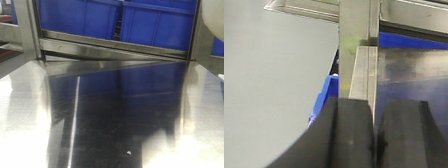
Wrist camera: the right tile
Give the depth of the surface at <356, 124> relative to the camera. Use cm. ~10.2 cm
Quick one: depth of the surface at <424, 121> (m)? ~0.101 m
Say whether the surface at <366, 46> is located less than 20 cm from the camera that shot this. no
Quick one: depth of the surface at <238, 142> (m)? ~1.543 m
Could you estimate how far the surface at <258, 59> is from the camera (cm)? ~223.6 cm
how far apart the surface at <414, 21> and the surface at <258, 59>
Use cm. ~177.2 cm
